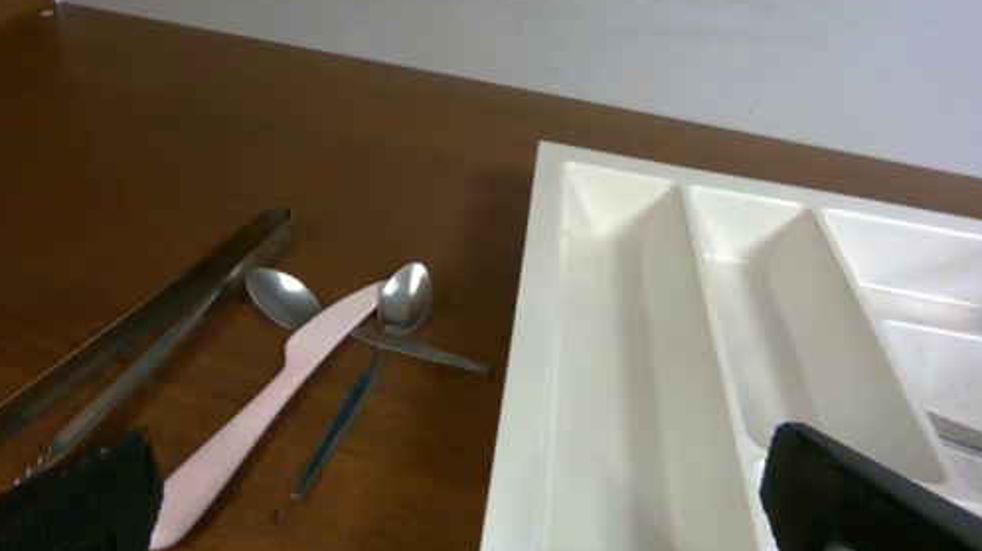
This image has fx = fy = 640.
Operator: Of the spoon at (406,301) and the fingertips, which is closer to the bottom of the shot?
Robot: the fingertips
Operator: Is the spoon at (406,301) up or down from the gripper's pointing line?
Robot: down
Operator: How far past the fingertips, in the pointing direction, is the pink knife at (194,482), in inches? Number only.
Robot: 4.4
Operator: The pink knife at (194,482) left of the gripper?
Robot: yes
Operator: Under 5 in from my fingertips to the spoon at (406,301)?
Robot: no
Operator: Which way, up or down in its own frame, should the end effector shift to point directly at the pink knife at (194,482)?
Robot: down
